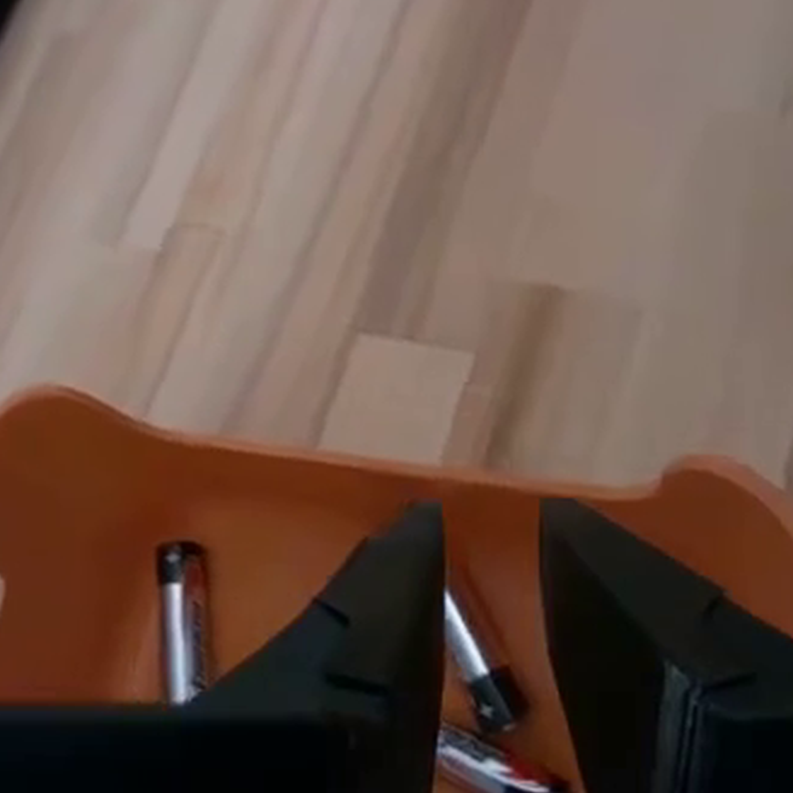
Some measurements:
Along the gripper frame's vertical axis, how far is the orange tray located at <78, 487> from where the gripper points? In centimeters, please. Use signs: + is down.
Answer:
4
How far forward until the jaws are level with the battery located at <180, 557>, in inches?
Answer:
4
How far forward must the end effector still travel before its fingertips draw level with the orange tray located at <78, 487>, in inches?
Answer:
4
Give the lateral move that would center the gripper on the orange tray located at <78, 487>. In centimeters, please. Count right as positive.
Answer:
-10
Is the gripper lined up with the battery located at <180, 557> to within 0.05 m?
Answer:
no
